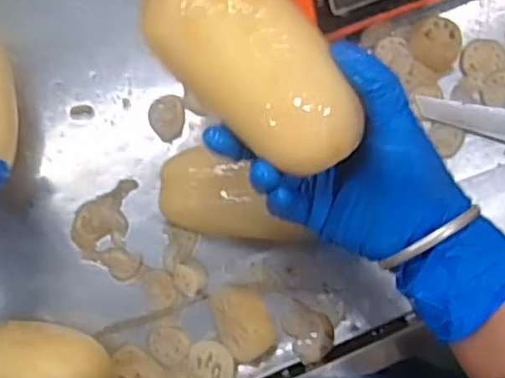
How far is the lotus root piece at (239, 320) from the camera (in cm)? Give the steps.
Edge pixels: (226, 287), (257, 363)
Physical size ≈ 6.0 cm
Apparent size = sqrt((257 - 226)^2 + (363 - 287)^2) = 82 px
Focal length ≈ 660 px
Depth = focal length * physical size / apparent size = 660 * 6.0 / 82 = 48.3 cm
